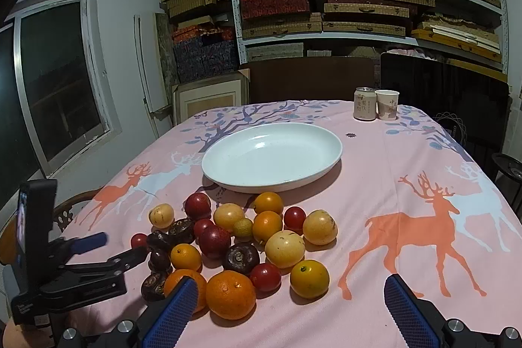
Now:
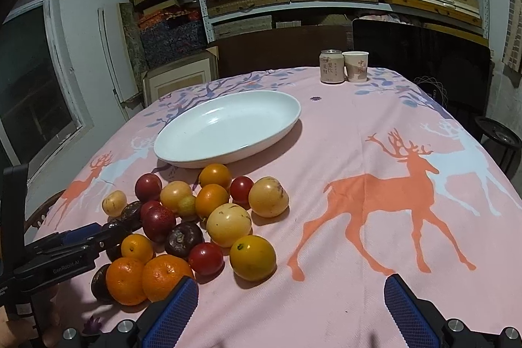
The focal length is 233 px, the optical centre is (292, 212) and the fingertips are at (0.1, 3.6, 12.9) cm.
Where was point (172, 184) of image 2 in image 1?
[226, 206]
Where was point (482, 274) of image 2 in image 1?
[492, 300]
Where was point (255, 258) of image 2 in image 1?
[315, 279]
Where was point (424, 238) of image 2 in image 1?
[446, 269]
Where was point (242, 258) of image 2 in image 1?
[304, 279]
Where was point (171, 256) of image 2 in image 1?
[235, 272]
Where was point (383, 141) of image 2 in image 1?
[414, 182]
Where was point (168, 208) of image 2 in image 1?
[224, 228]
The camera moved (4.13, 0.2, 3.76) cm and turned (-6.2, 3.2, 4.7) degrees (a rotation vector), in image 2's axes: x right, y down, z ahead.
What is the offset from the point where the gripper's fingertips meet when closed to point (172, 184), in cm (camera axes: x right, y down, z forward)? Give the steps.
Same point in image 1: (226, 206)
Lens distortion: too large to triangulate
Depth by eye ~ 25.4 cm
Right of the camera ~ -14.7 cm
Down from the camera ~ -3.4 cm
Offset = (right, down, depth) - fingertips = (-14.7, -3.4, 25.4) - (0.1, 3.6, 12.9) = (-14.8, -7.0, 12.5) cm
Between the fingers? no
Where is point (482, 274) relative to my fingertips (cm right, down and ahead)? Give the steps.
Same point in image 1: (492, 300)
Lens distortion: too large to triangulate
Depth by eye ~ 15.2 cm
Right of the camera ~ 17.2 cm
Down from the camera ~ 5.7 cm
Offset = (right, down, depth) - fingertips = (17.2, 5.7, 15.2) - (0.1, 3.6, 12.9) = (17.1, 2.1, 2.3) cm
Between the fingers? no
